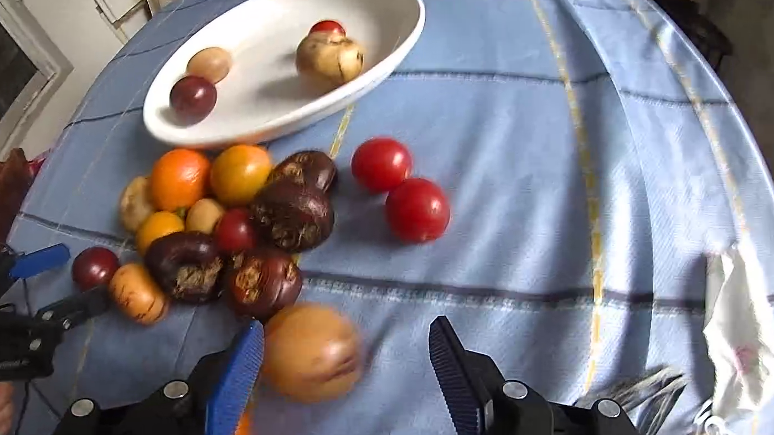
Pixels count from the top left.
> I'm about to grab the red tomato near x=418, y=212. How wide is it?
Best guess: 0.030 m.
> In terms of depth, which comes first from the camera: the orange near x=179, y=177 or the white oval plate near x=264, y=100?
The orange is closer.
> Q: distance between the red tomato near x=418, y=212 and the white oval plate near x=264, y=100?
Estimated: 0.166 m.
